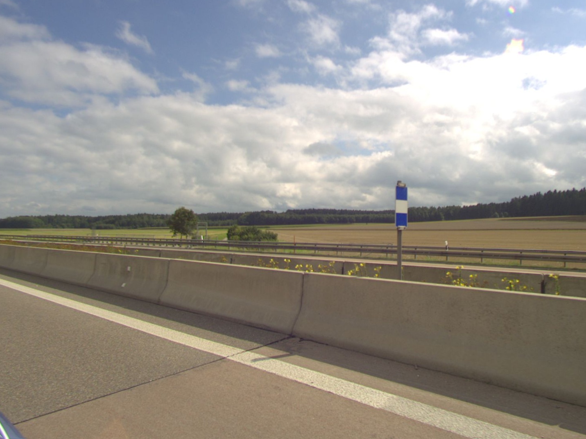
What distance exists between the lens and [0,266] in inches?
625

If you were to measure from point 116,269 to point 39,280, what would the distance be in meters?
4.39

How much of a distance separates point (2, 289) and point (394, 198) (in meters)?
10.0

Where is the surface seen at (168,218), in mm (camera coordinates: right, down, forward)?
(-23748, -196, 81064)

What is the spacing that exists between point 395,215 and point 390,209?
0.33ft

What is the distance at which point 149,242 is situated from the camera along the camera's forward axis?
46334 mm

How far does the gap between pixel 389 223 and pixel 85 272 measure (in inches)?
335

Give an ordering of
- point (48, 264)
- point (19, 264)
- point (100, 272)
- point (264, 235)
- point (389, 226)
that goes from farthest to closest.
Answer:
point (264, 235) → point (19, 264) → point (48, 264) → point (100, 272) → point (389, 226)

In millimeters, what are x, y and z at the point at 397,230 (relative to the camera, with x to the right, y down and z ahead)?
(1422, 147, 5403)

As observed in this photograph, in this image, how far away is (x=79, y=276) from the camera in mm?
10870

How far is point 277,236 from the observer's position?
7065 cm

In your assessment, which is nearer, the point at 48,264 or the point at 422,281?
the point at 422,281

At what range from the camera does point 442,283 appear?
255 inches

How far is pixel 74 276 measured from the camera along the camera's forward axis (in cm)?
1107

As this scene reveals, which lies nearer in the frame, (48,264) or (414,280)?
(414,280)

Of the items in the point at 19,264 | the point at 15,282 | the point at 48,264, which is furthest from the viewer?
the point at 19,264

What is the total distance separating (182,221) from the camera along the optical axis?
80.6m

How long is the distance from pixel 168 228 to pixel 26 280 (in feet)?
228

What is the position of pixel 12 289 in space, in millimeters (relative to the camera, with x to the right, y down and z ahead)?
(-6675, 1631, 10305)

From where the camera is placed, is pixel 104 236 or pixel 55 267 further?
pixel 104 236

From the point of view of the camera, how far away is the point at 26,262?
14.1 m

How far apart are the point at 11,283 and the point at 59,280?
1359 mm

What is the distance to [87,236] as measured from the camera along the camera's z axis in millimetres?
61565
